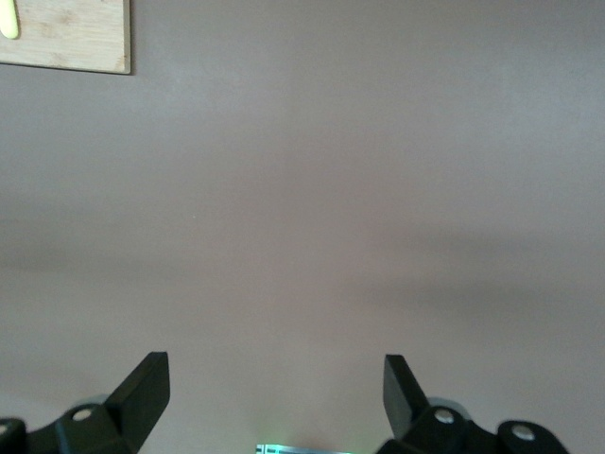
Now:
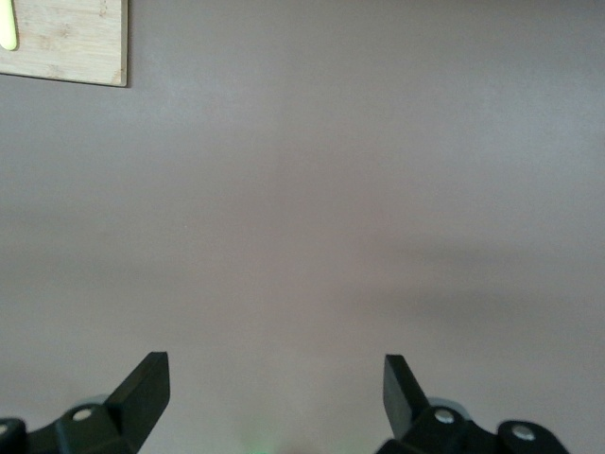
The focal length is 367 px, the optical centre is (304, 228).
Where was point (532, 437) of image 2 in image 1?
on the gripper
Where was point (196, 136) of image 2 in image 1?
[202, 124]
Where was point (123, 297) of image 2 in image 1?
[133, 289]
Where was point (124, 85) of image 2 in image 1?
[128, 72]
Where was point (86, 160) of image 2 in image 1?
[92, 150]
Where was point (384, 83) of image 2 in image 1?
[396, 64]
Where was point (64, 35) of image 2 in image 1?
[66, 22]
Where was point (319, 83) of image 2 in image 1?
[328, 66]
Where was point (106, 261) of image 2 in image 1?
[115, 253]
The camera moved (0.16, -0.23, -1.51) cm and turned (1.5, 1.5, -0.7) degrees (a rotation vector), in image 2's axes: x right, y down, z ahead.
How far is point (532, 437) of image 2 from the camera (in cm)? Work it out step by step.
Match in image 1: it moves with the camera, so can't triangulate
Depth by eye ≈ 9.2 cm
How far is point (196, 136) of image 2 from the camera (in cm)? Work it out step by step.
Match in image 1: (202, 124)
Lens distortion: small
With the camera's turn undone = (202, 124) rotated by (-1.5, -1.5, 0.7) degrees = (194, 132)
Parallax in y = 132 - 136 = -4 px, too small to triangulate
Depth by eye ≈ 55.7 cm
